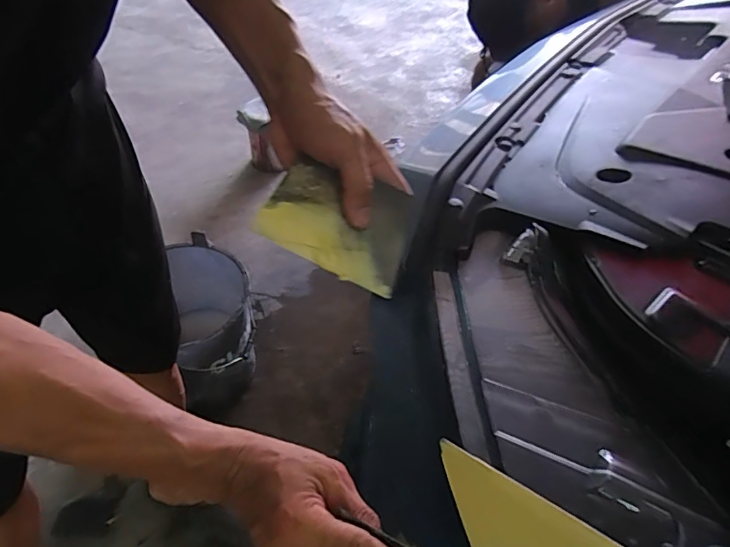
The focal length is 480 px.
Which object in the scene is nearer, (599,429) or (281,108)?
(599,429)

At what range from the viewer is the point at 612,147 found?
56.5 cm

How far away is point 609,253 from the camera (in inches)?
17.64

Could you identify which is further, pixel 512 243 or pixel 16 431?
pixel 512 243

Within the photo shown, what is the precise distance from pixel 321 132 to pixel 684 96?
500 millimetres

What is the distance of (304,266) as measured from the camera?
140.9 centimetres

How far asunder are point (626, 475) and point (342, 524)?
18.4 cm

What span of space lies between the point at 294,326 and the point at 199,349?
40.9 centimetres

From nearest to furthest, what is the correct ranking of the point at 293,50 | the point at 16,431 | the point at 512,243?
the point at 16,431, the point at 293,50, the point at 512,243

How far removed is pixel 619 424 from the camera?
1.152 feet

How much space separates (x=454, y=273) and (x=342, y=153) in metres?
0.190

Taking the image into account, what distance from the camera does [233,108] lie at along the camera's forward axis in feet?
7.472

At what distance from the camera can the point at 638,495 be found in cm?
31.6

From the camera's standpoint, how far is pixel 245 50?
0.398 meters

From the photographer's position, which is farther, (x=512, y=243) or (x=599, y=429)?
(x=512, y=243)

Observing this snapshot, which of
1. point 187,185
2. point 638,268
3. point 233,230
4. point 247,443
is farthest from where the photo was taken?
point 187,185

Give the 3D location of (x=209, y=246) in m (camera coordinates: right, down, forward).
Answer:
(-0.364, -0.062, 1.073)

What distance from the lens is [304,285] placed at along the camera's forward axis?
4.575 ft

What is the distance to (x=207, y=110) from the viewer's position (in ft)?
7.484

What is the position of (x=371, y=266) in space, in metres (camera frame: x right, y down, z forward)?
(0.002, -0.006, 0.386)

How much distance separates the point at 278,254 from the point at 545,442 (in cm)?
117.9

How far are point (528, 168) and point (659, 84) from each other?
0.848ft

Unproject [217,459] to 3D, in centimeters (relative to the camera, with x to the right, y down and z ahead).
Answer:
(-10.7, 13.3, 32.9)
